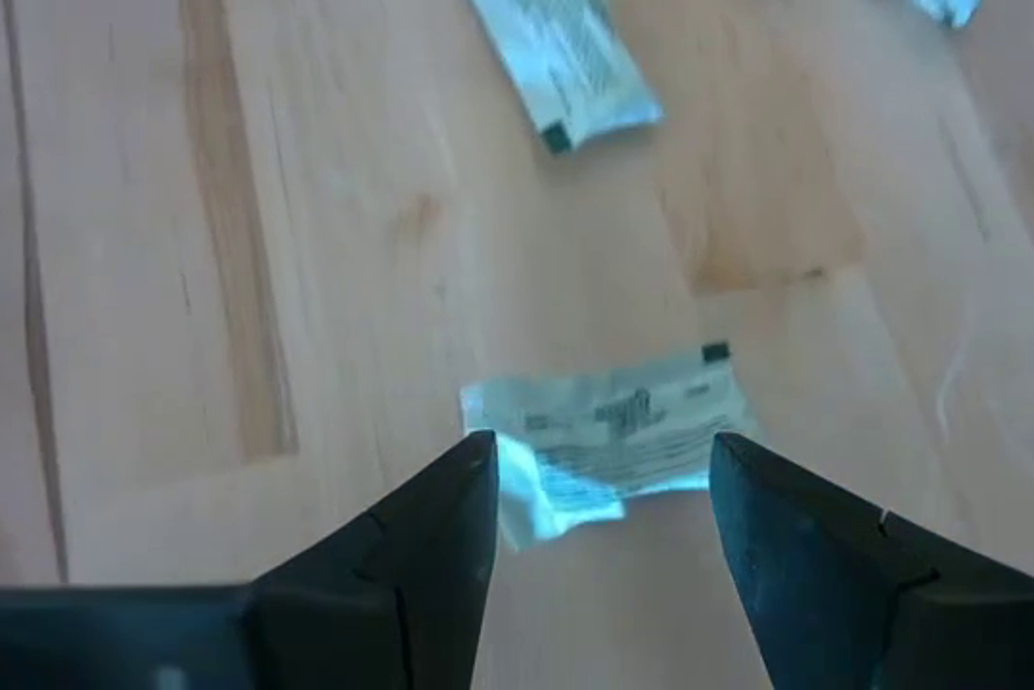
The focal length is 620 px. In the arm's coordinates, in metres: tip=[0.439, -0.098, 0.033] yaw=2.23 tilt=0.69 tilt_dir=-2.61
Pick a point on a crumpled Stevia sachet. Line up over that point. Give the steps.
Crumpled Stevia sachet: at (607, 436)
Where the gripper would land: (597, 468)
Error right in the image: about 0.003 m
Error up in the image: about 0.007 m
Image right, in the arm's axes = (cos(yaw), sin(yaw)) = (cos(2.23), sin(2.23)) = (-0.612, 0.790)
Image up, in the arm's axes = (-sin(yaw), cos(yaw)) = (-0.790, -0.612)
Move = error right * image right + error up * image up = 0.003 * (-0.612, 0.790) + 0.007 * (-0.790, -0.612) = (-0.007, -0.002) m
Goal = tip + move = (0.439, -0.098) + (-0.007, -0.002) = (0.432, -0.100) m
Length of the move = sqrt((-0.007)^2 + (-0.002)^2) = 0.007 m
Already lined up (within 0.02 m)? 0.007 < 0.02, so yes
